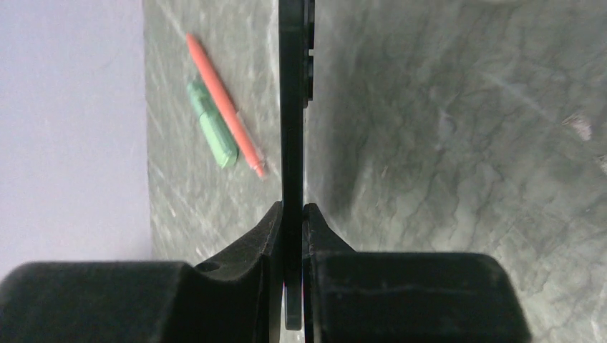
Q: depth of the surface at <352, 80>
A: It's about 16.2 cm away.
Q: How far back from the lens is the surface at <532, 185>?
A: 11.4 cm, roughly.
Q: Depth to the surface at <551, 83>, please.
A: Around 10.3 cm.
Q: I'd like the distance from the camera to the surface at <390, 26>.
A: Roughly 14.0 cm.
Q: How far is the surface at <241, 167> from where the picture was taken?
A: That's 26.6 cm.
